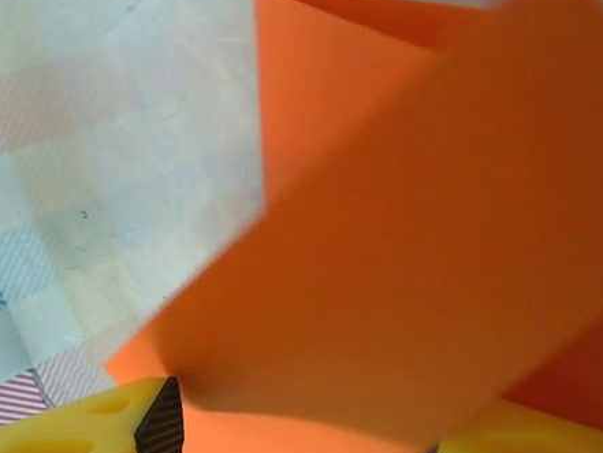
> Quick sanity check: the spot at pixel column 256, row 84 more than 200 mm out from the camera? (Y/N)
N
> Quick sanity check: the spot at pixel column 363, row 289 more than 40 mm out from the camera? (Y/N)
Y
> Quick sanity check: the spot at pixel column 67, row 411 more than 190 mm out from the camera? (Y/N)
N
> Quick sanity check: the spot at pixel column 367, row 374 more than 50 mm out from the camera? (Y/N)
Y
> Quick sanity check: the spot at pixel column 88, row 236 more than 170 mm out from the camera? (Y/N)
Y
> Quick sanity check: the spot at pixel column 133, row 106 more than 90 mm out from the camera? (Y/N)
Y
